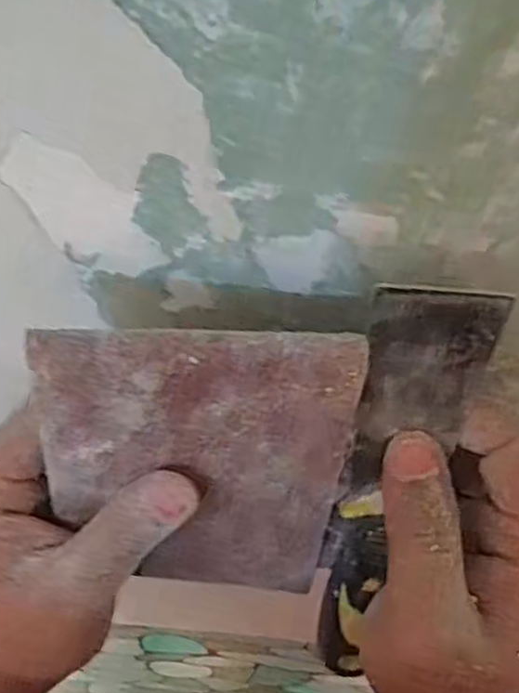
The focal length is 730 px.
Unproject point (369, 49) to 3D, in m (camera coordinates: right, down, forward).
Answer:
(0.023, -0.064, 0.176)

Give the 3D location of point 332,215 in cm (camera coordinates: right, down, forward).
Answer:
(2.0, -3.6, 21.9)

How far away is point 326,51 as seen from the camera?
0.18 metres

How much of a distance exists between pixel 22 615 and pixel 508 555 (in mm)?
165

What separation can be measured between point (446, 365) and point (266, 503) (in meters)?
0.08

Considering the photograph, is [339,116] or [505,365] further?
[505,365]

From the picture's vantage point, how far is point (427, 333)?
0.22 metres

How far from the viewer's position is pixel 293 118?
0.627 ft

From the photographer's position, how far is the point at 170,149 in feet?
0.67

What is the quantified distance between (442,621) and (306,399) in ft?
0.26

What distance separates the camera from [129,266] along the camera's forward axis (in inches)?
9.64

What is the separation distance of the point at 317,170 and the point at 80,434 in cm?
10.5

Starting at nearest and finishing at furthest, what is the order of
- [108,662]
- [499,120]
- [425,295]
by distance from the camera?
[499,120]
[425,295]
[108,662]

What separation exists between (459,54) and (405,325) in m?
0.07

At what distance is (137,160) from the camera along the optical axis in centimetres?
20.7

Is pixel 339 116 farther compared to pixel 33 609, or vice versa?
pixel 33 609

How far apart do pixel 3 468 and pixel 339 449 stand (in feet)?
0.38

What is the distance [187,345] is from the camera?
0.21 metres

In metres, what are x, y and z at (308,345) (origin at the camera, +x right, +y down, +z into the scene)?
(0.014, 0.001, 0.218)

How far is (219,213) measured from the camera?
0.22 m

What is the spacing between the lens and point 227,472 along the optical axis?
0.801ft

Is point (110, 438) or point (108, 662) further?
point (108, 662)

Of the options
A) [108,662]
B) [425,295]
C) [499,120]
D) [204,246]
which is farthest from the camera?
[108,662]
